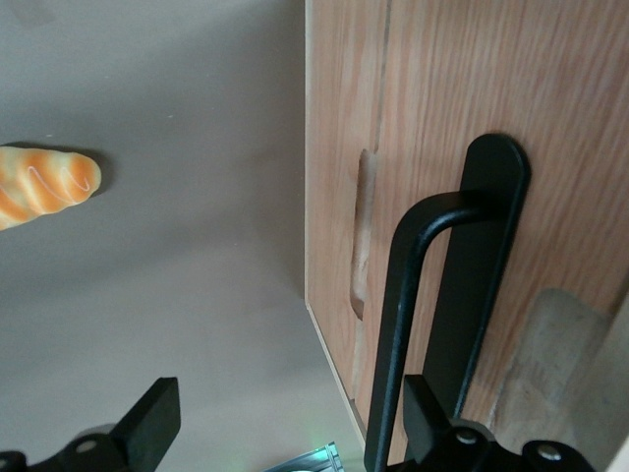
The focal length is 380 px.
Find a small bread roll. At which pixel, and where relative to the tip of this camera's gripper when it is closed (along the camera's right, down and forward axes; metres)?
(44, 186), offset (-0.205, -0.096, 0.138)

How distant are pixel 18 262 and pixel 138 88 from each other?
0.20 meters

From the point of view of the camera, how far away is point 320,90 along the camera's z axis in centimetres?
31.3

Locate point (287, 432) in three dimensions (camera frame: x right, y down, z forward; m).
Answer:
(-0.045, 0.288, 0.574)

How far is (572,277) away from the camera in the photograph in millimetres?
107

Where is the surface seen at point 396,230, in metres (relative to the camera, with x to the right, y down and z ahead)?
(0.029, -0.004, 0.139)

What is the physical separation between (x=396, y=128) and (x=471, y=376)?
0.12 m

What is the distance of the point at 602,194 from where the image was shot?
96 millimetres

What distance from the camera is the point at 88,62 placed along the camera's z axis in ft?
0.98

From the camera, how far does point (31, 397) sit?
1.411ft

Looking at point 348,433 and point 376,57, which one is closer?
point 376,57

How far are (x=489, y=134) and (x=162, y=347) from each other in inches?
16.80

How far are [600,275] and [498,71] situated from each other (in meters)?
0.07

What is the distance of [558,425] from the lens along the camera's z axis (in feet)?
0.38

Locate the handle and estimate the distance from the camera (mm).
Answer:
(398, 325), 147 mm

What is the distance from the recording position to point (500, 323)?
13.7 centimetres

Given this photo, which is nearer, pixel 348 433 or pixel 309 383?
pixel 309 383

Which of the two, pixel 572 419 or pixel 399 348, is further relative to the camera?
pixel 399 348

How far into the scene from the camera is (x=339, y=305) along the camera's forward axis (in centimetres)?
32.6
